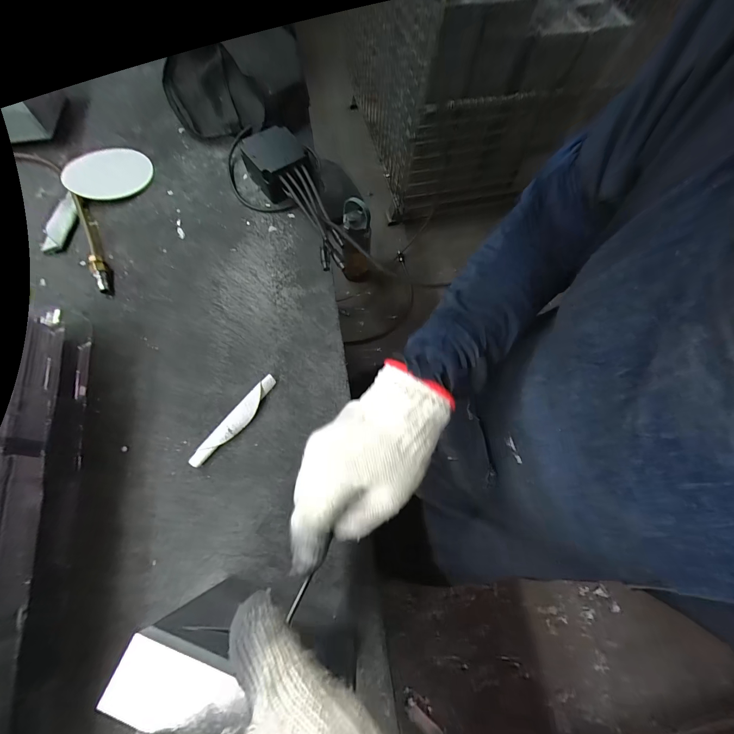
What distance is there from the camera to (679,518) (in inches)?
6.54

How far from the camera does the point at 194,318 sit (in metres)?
0.401

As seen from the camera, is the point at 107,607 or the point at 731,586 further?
the point at 107,607

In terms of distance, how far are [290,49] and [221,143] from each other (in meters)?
0.190

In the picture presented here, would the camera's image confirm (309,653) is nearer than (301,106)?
Yes

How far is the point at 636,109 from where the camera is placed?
7.28 inches

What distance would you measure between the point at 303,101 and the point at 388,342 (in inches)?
34.84

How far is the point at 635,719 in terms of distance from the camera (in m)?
0.883

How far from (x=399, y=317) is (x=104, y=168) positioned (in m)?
1.051

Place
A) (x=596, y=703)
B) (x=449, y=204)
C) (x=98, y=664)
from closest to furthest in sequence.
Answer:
(x=98, y=664) < (x=596, y=703) < (x=449, y=204)

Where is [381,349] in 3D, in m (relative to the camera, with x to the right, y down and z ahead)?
(0.061, -0.072, 1.300)

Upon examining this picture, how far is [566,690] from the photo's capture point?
2.933 ft

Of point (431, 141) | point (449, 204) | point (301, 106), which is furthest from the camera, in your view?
point (449, 204)

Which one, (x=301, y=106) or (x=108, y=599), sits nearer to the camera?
(x=108, y=599)

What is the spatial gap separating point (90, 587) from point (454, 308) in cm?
41.7

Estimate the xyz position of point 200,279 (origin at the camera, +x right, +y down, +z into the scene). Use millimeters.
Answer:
(-218, -114, 420)

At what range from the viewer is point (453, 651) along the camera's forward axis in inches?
35.82

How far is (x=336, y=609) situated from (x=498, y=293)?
0.320 meters

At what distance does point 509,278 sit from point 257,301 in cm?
29.8

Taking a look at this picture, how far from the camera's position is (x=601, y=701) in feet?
2.938

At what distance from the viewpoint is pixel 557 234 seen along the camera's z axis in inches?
10.15

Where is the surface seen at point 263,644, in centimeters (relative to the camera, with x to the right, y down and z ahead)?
(-5.7, 15.1, 17.5)

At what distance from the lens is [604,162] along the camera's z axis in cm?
21.0
